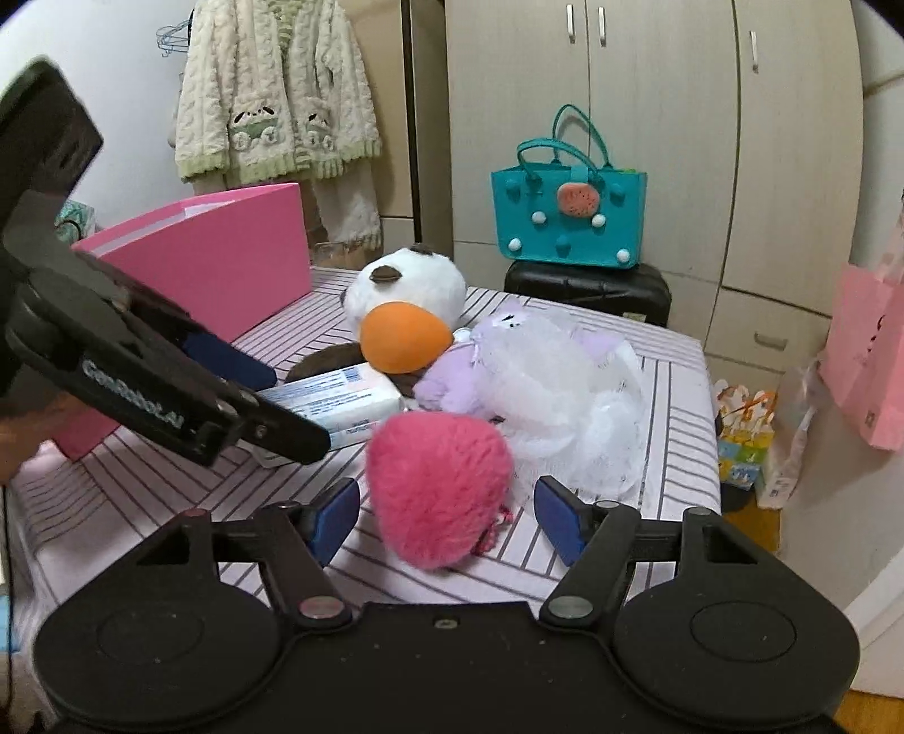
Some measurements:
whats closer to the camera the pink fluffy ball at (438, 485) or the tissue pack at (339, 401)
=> pink fluffy ball
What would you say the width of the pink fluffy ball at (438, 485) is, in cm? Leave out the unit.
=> 4.9
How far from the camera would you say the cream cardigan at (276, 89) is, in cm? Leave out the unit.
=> 78.6
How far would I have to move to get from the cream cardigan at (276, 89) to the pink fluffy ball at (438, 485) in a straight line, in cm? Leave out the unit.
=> 110.1
